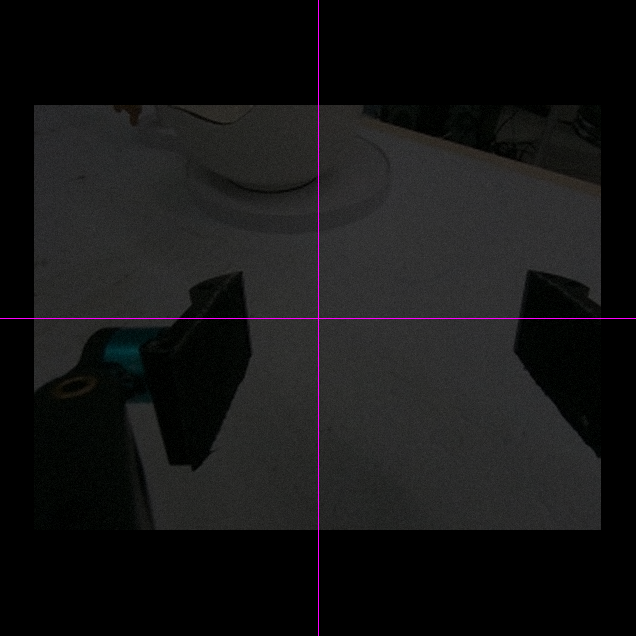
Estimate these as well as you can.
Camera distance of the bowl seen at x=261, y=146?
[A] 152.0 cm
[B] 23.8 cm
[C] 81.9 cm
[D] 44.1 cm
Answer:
B
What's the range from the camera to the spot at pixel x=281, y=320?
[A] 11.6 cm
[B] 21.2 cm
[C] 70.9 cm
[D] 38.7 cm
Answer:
B
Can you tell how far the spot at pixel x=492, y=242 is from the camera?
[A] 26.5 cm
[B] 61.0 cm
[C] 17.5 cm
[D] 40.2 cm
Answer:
A
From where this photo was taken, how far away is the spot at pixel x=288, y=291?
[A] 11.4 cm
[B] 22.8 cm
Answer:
B
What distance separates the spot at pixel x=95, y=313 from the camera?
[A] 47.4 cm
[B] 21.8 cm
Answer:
B
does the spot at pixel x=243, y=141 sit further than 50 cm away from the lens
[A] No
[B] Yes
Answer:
A
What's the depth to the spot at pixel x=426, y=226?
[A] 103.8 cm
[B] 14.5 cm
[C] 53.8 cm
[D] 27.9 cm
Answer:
D
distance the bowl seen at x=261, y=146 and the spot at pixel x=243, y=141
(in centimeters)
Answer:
1.1 cm
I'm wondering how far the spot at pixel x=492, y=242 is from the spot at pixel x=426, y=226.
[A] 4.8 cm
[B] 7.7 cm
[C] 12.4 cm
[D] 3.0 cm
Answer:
A
